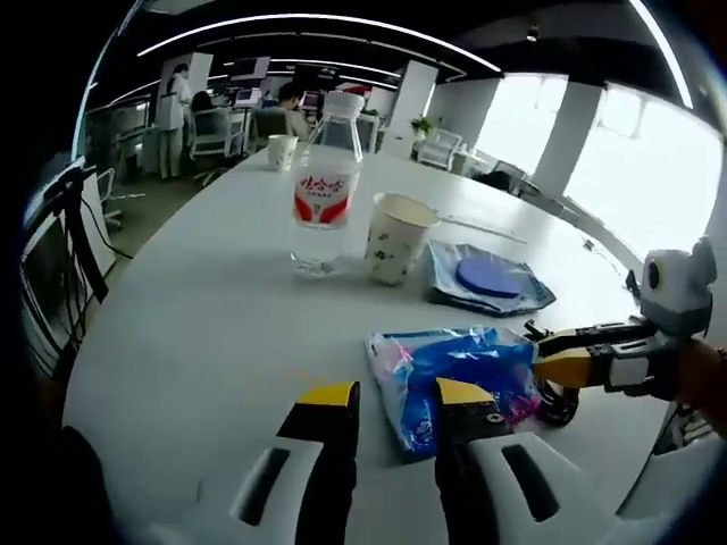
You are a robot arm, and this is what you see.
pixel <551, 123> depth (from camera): 217 centimeters.
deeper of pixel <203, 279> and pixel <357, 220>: Pixel <357, 220>.
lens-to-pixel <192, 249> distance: 21 centimeters.
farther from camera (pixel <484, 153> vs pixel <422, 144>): Pixel <484, 153>.
